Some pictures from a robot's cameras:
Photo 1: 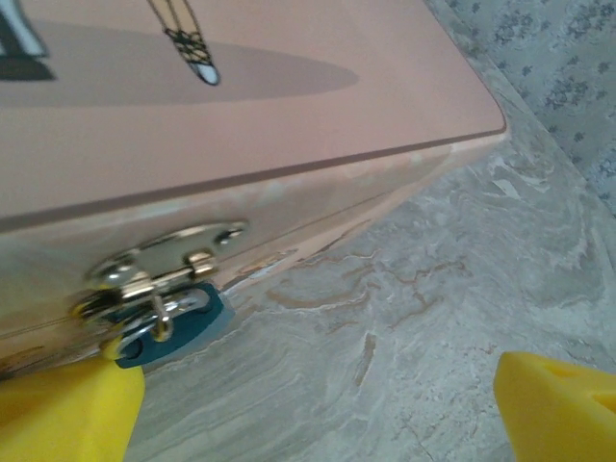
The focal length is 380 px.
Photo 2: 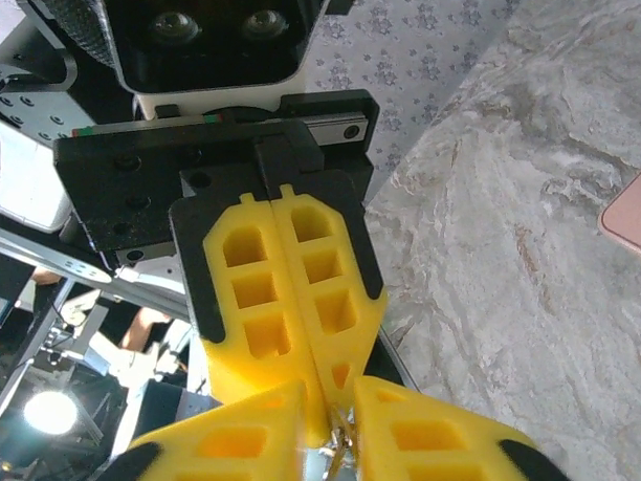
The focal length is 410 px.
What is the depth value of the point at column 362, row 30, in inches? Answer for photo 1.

3.5 inches

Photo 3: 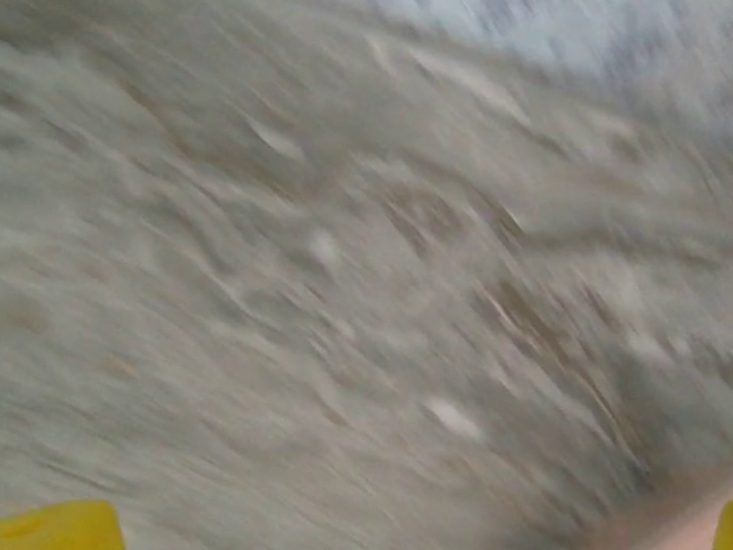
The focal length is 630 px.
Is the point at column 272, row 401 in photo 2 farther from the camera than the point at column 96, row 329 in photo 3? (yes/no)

no

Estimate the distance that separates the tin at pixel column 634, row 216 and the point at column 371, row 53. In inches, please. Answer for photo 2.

21.3 inches

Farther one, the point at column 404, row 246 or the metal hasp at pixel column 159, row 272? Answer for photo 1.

the point at column 404, row 246

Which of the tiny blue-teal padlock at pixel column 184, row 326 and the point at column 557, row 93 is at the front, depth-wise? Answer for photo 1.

the tiny blue-teal padlock at pixel column 184, row 326

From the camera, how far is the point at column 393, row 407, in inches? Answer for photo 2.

2.9 inches

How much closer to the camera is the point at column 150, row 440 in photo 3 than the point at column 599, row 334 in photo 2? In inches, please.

3.6 inches

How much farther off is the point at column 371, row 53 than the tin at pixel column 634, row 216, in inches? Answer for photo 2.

16.6 inches

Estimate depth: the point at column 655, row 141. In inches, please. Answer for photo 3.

19.8 inches

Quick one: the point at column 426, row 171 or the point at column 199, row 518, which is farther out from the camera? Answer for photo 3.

the point at column 426, row 171

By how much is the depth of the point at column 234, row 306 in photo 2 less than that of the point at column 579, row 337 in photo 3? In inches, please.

11.1 inches

